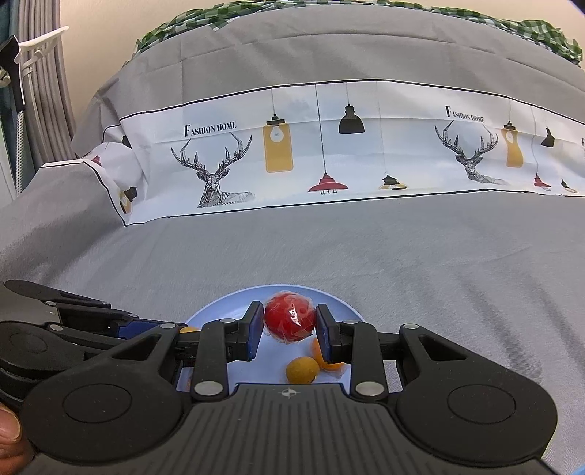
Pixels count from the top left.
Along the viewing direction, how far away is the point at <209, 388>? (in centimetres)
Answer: 5.7 cm.
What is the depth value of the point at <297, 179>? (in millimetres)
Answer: 578 mm.
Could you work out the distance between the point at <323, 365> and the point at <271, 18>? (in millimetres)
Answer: 694 mm.
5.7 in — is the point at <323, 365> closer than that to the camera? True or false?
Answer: False.
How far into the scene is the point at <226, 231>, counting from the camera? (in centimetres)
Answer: 46.2 cm.
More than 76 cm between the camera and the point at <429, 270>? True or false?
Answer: False.
